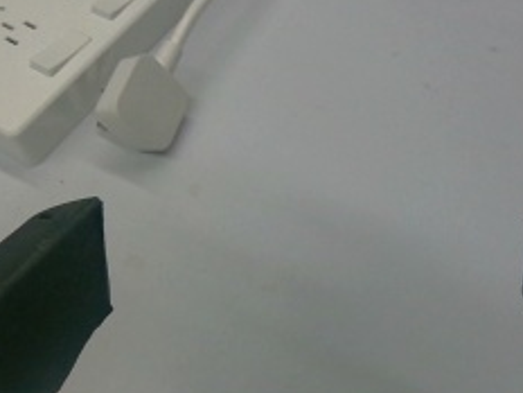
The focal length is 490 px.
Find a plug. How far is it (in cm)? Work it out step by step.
Pixel: (143, 105)
Endpoints: (123, 144), (163, 66)
Size in the image = sqrt((163 - 123)**2 + (144 - 66)**2) = 88 px
Real size ~ 4.0 cm
Distance from the camera = focal length * real size / size in the image = 490 * 4.0 / 88 = 22.3 cm
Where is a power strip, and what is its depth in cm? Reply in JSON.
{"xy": [5, 66], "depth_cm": 23.1}
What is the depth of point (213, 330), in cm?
19.6
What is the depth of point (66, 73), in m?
0.229
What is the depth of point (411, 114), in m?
0.252
